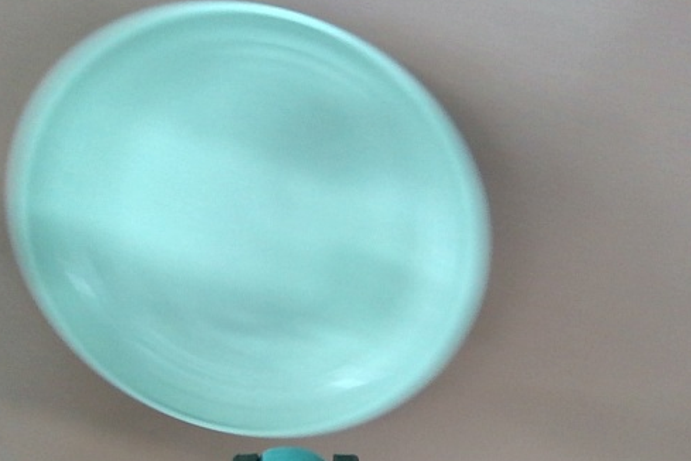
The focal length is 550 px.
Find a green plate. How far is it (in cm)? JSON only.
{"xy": [249, 229], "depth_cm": 24.9}
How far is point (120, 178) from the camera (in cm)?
24.0
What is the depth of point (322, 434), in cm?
31.1
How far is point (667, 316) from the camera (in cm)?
26.2
